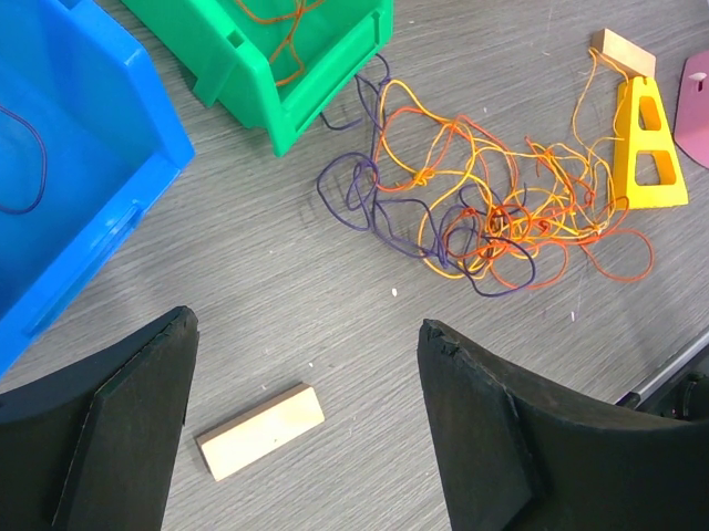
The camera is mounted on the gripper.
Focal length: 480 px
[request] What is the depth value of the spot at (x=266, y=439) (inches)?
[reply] 11.1 in
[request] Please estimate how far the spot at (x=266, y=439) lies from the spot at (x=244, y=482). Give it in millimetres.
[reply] 34 mm
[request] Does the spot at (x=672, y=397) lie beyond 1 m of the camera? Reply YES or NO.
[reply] NO
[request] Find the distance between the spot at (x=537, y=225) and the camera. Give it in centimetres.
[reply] 41.0 cm
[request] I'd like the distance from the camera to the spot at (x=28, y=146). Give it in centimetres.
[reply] 23.9 cm
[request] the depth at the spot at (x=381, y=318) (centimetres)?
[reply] 34.1 cm
